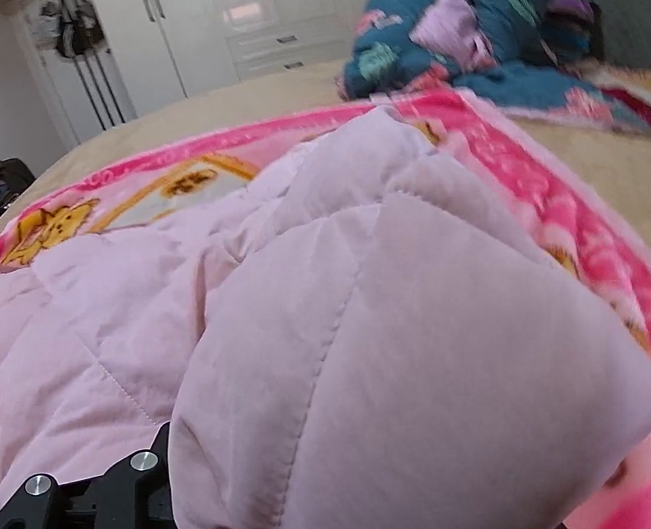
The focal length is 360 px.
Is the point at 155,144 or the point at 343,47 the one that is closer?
the point at 155,144

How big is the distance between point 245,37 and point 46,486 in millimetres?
2657

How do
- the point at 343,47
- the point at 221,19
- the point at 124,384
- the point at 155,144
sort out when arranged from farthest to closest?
the point at 343,47, the point at 221,19, the point at 155,144, the point at 124,384

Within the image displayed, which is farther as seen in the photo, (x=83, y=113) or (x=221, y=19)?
(x=83, y=113)

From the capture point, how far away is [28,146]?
6.873 ft

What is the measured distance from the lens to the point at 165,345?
0.121 metres

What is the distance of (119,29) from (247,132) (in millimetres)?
2203

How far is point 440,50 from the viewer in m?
0.722

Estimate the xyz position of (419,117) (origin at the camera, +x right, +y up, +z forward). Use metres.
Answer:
(0.170, 0.259, 0.585)

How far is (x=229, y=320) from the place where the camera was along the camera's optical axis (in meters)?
0.074

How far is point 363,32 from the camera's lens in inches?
32.54

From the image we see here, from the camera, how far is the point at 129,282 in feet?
0.498

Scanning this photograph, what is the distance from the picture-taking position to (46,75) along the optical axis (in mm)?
2196

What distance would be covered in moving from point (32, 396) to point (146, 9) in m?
2.689

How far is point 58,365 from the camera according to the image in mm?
118

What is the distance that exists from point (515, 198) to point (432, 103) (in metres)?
0.398

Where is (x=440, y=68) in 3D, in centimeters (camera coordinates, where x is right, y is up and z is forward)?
(26.6, 43.7, 69.2)

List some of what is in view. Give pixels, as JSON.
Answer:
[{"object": "beige-covered bed", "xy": [646, 194]}]
